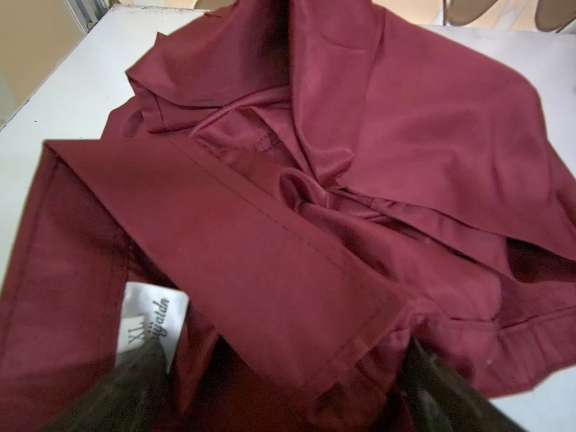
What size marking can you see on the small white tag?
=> XL
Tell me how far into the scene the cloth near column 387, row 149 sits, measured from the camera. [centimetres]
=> Approx. 13.4 centimeters.
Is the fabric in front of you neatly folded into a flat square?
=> No, it is crumpled in a loose heap.
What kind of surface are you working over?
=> It is a flat white surface, like a tabletop.
